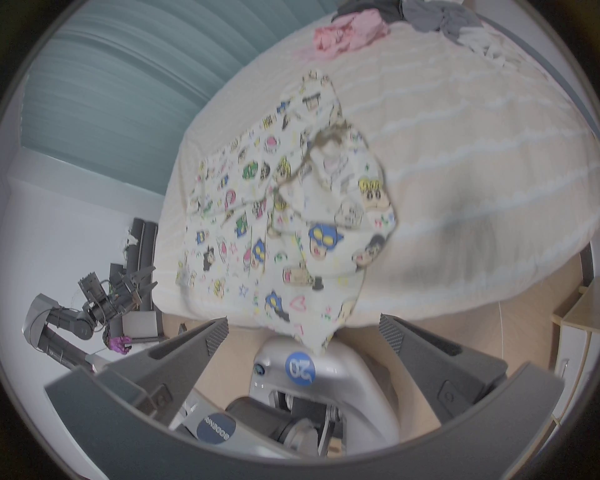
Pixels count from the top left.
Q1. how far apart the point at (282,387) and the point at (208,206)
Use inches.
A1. 22.4 inches

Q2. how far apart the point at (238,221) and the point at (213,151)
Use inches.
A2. 15.9 inches

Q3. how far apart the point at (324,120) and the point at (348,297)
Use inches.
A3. 11.8 inches

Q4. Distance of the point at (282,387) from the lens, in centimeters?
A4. 37.1 centimeters

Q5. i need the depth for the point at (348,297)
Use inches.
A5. 7.3 inches

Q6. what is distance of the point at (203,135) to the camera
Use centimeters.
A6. 66.9 centimeters

